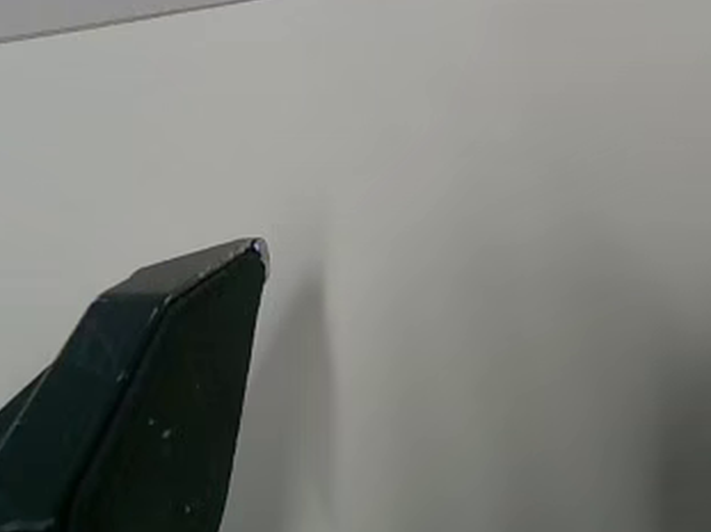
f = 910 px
Prompt: nearer the camera? the point at (488, 336) or the point at (172, 361)
Response: the point at (172, 361)

Prompt: What's the depth of the point at (280, 487) in this frame?
Response: 0.104 metres

Prompt: how far away is the point at (453, 229) from the camera in this shot
Response: 0.120 metres

Prompt: Estimate the real-world distance between the point at (17, 409) and the point at (648, 186).
Response: 0.081 metres

